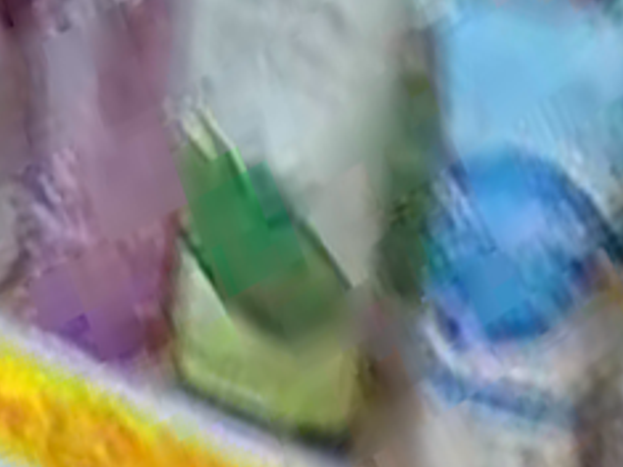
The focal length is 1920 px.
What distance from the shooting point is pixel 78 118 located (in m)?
0.51

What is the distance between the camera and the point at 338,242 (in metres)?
0.47

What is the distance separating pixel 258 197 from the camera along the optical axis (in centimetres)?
46.9

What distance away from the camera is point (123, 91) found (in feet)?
1.62

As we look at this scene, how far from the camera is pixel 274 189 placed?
0.47 meters

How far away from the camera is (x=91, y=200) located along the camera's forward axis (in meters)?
0.52

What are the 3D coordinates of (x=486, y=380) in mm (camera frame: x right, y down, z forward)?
(38, 32, 431)

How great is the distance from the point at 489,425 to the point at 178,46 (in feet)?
0.40

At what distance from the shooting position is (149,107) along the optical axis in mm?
494

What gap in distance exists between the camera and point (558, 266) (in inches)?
16.76

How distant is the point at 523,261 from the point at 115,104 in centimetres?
12.5

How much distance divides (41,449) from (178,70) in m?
0.15

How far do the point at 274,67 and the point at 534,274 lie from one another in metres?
0.09

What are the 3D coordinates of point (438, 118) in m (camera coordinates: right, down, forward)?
(0.029, -0.027, 0.445)

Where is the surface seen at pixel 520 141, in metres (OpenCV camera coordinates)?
(0.046, -0.020, 0.428)

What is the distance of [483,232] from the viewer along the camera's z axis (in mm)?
433
